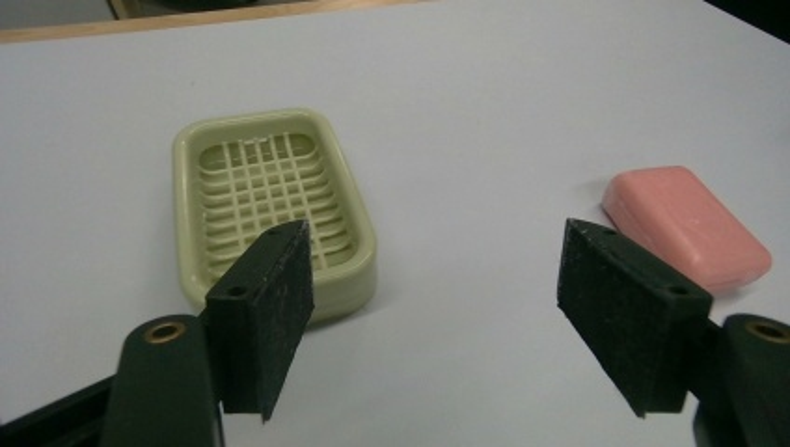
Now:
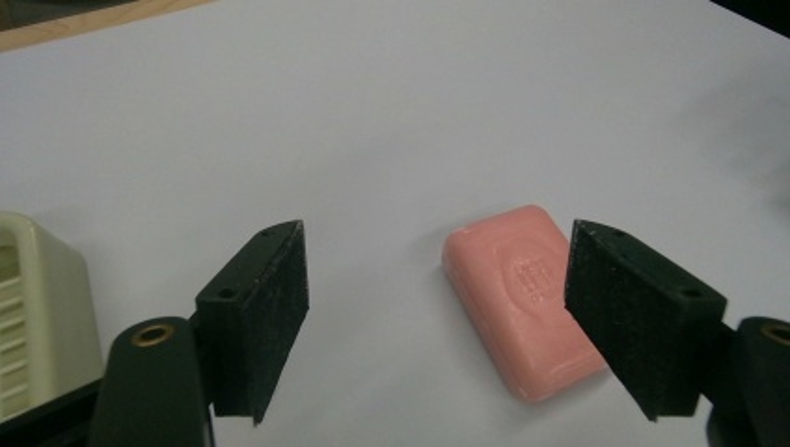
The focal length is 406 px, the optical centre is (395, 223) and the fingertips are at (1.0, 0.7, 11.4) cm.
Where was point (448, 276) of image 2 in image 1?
[606, 209]
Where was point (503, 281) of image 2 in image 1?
[665, 208]
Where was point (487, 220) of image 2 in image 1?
[644, 170]
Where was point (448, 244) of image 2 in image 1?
[613, 183]
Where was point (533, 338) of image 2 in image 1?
[696, 244]
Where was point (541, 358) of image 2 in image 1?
[706, 257]
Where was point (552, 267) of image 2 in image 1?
[701, 204]
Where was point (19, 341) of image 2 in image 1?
[330, 204]
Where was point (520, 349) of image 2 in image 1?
[687, 251]
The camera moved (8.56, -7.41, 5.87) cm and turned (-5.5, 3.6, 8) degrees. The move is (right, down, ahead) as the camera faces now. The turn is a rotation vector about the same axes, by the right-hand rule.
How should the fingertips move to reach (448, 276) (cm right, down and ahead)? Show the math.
In image 1: (606, 209)
Lens distortion: small
With the camera's turn undone = (606, 209) rotated by (5.5, -3.6, -8) degrees = (570, 144)
Parallax in y = 144 - 276 = -132 px
Pixels from centre = 144 - 223 = -79 px
Depth = (focal length × move down - pixels from centre × move ahead) / parallax = (406 × (-7.41) - (-79) × 5.87) / (-132) = (-3008.46 - (-463.73)) / (-132) = -2544.73 / (-132) = 19.3 cm
Right of the camera = (x - centre x) × depth / focal length = (448 - 395) × 19.3 / 406 = 2.5 cm
Down from the camera = (y - centre y) × depth / focal length = (276 - 223) × 19.3 / 406 = 2.5 cm
From the fingertips = (right, down, depth) - fingertips = (2.5, 2.5, 19.3) - (1.0, 0.7, 11.4) = (1.5, 1.8, 7.9) cm
Would closing now pinch that exact spot? no
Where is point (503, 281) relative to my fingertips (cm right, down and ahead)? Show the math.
In image 1: (665, 208)
Lens distortion: small
With the camera's turn undone = (665, 208) rotated by (5.5, -3.6, -8) degrees = (626, 135)
Parallax in y = 135 - 281 = -146 px
Pixels from centre = 135 - 223 = -88 px
Depth = (focal length × move down - pixels from centre × move ahead) / parallax = (406 × (-7.41) - (-88) × 5.87) / (-146) = (-3008.46 - (-516.56)) / (-146) = -2491.9 / (-146) = 17.1 cm
Right of the camera = (x - centre x) × depth / focal length = (503 - 395) × 17.1 / 406 = 4.5 cm
Down from the camera = (y - centre y) × depth / focal length = (281 - 223) × 17.1 / 406 = 2.4 cm
From the fingertips = (right, down, depth) - fingertips = (4.5, 2.4, 17.1) - (1.0, 0.7, 11.4) = (3.5, 1.7, 5.7) cm
Would closing now pinch that exact spot? no
